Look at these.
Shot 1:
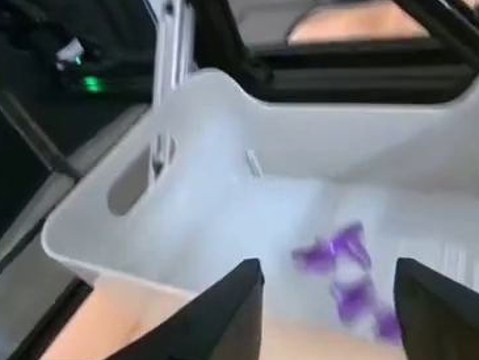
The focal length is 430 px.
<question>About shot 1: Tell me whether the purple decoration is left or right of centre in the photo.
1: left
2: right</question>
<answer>2: right</answer>
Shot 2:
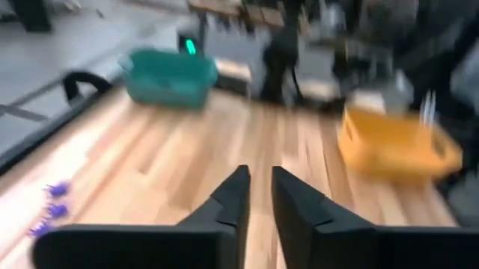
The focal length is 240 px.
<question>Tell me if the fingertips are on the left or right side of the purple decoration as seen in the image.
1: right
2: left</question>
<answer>1: right</answer>
